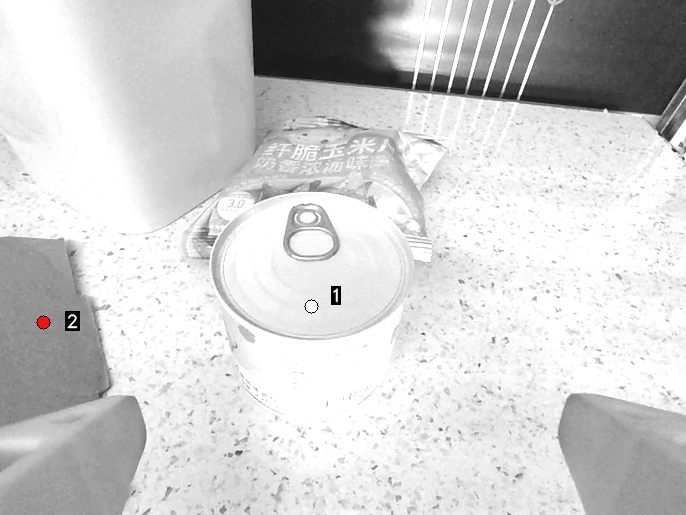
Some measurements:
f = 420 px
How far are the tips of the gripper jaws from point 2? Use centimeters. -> About 17.8 cm
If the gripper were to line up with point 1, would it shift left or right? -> Left
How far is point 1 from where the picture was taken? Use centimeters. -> About 14.0 cm
